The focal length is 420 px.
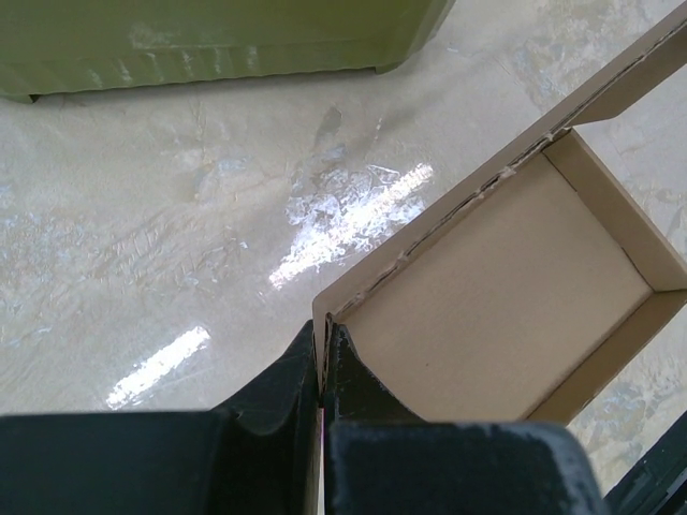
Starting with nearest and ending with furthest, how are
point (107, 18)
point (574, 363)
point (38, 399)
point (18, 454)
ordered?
point (18, 454) < point (107, 18) < point (38, 399) < point (574, 363)

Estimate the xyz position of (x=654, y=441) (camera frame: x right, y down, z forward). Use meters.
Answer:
(0.222, 0.132, 0.302)

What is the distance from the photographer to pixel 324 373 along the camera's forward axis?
9.9 centimetres

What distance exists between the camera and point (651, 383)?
0.308 meters

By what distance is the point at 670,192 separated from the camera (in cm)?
33.3

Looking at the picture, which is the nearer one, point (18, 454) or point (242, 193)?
point (18, 454)

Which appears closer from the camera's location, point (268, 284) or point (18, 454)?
point (18, 454)

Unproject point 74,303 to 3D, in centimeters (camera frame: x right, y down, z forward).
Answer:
(-17.6, 2.7, 26.5)

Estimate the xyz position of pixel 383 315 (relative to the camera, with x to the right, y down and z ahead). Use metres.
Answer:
(0.022, 0.036, 0.275)

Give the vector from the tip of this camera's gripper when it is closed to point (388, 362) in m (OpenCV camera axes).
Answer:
(0.033, 0.041, 0.124)

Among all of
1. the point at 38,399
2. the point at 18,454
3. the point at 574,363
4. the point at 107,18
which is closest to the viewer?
the point at 18,454

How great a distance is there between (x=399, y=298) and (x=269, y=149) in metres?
0.138

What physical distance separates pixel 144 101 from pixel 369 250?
0.188 metres

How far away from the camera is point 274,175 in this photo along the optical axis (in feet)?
0.962

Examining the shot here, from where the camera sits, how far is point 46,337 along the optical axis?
26.0cm

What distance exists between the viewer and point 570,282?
0.296m

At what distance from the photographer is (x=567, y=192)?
0.304 metres

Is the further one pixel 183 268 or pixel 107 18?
pixel 183 268

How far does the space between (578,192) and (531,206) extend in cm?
3.6

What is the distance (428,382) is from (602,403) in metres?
0.136

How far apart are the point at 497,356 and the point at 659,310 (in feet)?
0.395

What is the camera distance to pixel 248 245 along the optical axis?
284mm

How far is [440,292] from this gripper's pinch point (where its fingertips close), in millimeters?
152

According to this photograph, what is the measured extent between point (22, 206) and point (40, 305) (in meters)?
0.066

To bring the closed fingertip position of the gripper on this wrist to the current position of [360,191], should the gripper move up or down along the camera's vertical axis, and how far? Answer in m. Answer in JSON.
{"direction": "up", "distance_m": 0.074}

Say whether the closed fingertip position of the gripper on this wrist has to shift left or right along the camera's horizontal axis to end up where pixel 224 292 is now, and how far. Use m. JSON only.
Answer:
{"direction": "left", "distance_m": 0.075}

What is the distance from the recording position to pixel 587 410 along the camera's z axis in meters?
0.298
